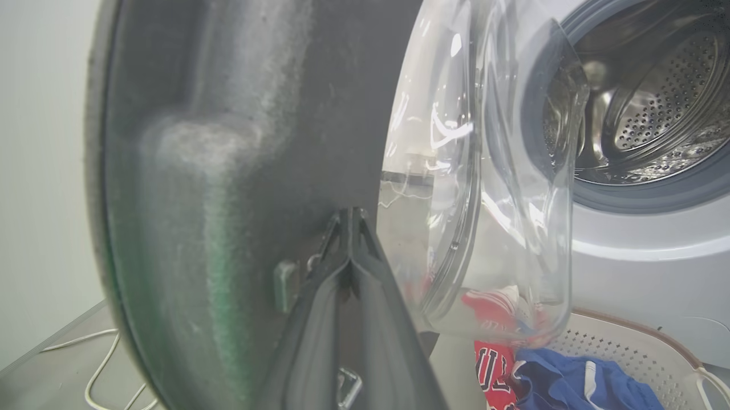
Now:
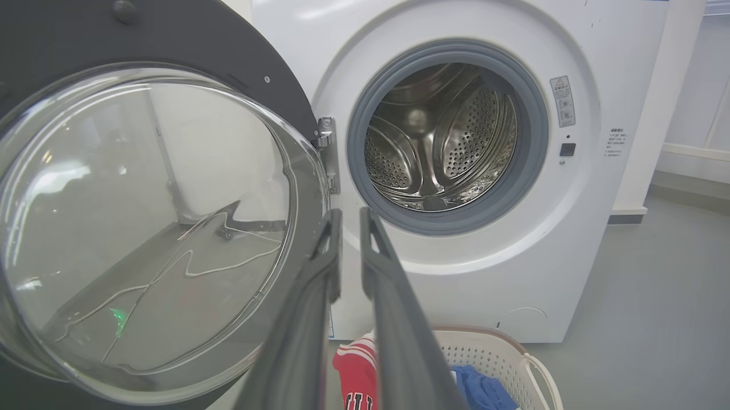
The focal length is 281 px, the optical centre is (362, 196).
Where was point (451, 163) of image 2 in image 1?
[627, 132]
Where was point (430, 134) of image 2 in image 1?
[606, 93]
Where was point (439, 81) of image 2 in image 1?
[635, 25]
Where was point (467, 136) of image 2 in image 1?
[659, 100]
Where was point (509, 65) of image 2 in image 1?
out of view
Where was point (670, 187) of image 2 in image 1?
out of view
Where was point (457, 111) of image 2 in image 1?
[652, 66]
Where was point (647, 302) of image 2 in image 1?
out of view
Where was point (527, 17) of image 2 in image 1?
out of view
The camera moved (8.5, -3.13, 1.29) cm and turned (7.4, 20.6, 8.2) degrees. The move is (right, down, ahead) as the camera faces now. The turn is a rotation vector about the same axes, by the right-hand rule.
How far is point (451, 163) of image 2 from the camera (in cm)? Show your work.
Match in image 1: (627, 132)
Lens distortion: too large to triangulate
Depth ~ 87.9 cm
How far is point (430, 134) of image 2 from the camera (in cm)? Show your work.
Match in image 1: (606, 93)
Lens distortion: too large to triangulate
Depth ~ 84.8 cm
